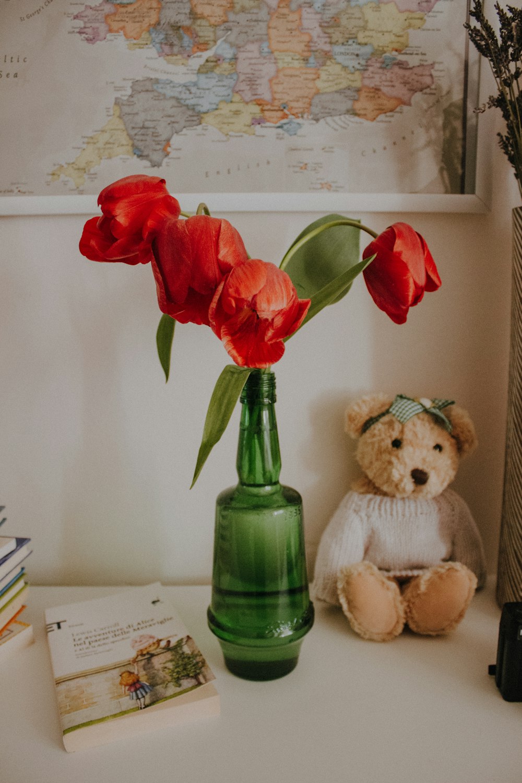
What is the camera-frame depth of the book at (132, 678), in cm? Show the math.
Edges: (59, 714), (214, 677)
Physical size across the line of sight ≈ 19.5 cm
Size in the image = √((214 - 59)² + (714 - 677)²) = 159 px
Focal length ≈ 550 px
Depth = focal length × physical size / size in the image = 550 × 19.5 / 159 = 67.5 cm
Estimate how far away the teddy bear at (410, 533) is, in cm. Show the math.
Edges: (399, 395), (399, 635)
Physical size across the line of sight ≈ 36.4 cm
Size in the image = 635 - 395 = 240 px
Depth = focal length × physical size / size in the image = 550 × 36.4 / 240 = 83.4 cm
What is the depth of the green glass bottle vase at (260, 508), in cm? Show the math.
Edges: (260, 370), (260, 681)
Physical size across the line of sight ≈ 37.9 cm
Size in the image = 681 - 370 = 311 px
Depth = focal length × physical size / size in the image = 550 × 37.9 / 311 = 67.0 cm
